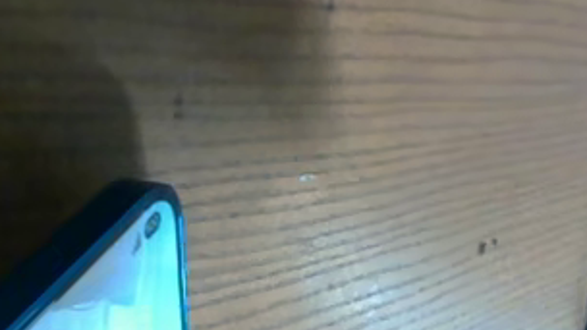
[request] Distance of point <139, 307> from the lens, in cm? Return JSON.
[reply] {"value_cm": 9.1}
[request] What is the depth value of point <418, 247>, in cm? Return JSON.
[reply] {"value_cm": 18.0}
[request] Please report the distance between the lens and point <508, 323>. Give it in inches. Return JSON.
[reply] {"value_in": 9.6}
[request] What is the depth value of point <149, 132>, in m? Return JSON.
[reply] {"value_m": 0.105}
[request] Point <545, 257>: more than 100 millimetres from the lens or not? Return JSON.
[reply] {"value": true}
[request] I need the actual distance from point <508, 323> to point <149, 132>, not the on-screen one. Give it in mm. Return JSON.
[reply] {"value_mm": 186}
